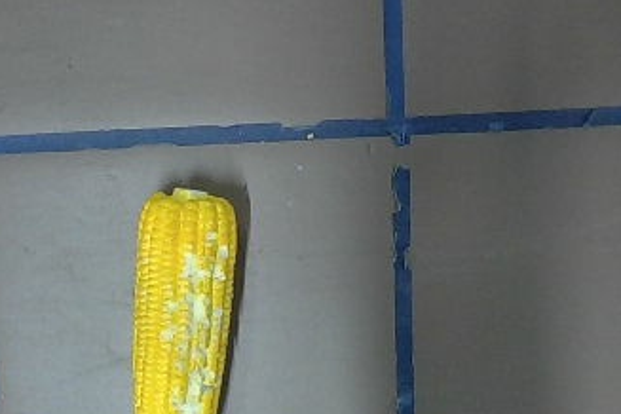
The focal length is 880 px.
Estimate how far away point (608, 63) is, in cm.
47.0
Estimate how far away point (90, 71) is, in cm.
47.0
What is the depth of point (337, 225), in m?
0.488
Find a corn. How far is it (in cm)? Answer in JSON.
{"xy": [187, 228], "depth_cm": 44.4}
